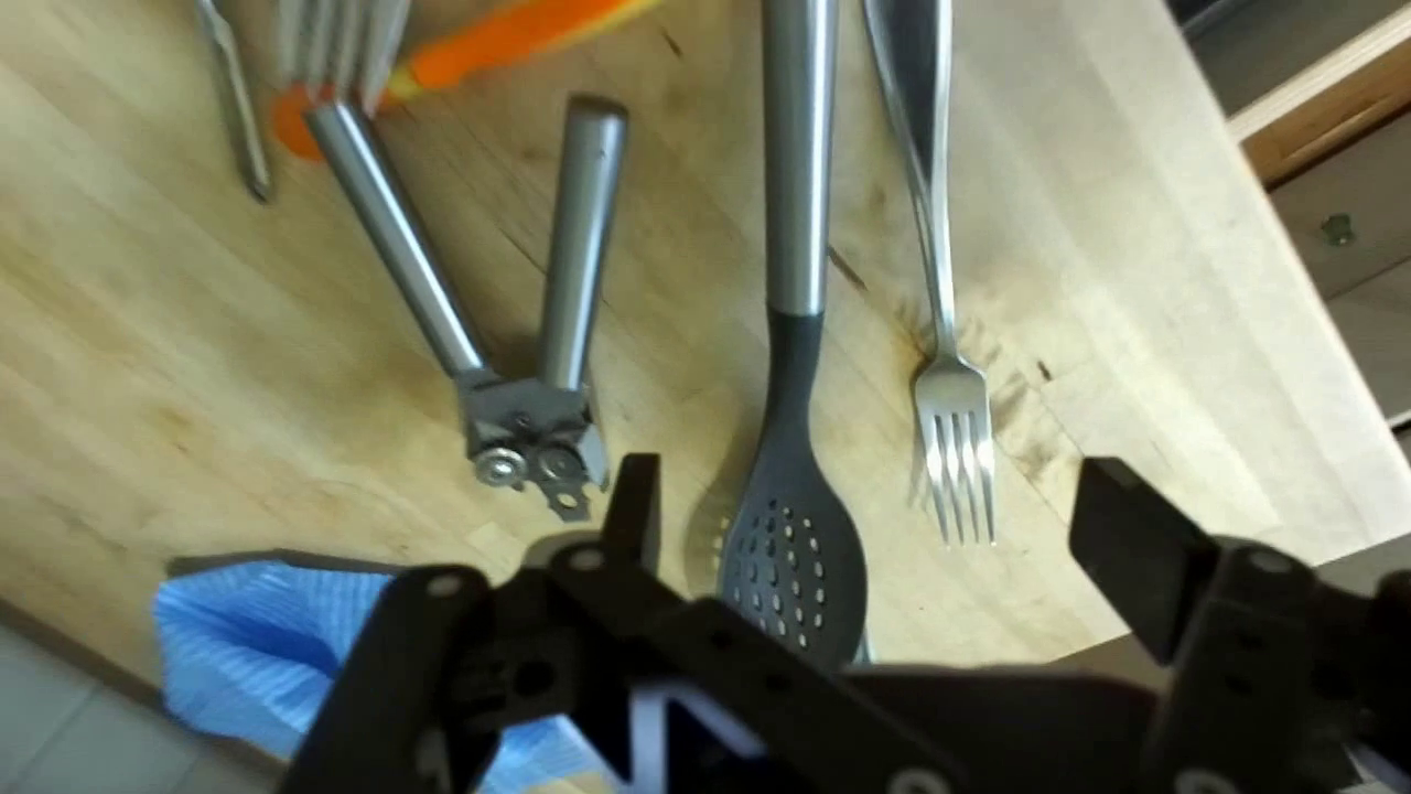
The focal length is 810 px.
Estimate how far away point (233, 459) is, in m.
0.387
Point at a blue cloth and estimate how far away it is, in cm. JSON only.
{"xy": [261, 621], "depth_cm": 44.1}
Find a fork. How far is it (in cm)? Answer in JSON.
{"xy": [962, 431], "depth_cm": 32.1}
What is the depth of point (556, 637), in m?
0.113
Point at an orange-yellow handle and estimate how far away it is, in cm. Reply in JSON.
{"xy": [477, 53], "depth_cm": 24.6}
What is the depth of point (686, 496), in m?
0.364
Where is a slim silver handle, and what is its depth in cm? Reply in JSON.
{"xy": [595, 125], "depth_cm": 23.4}
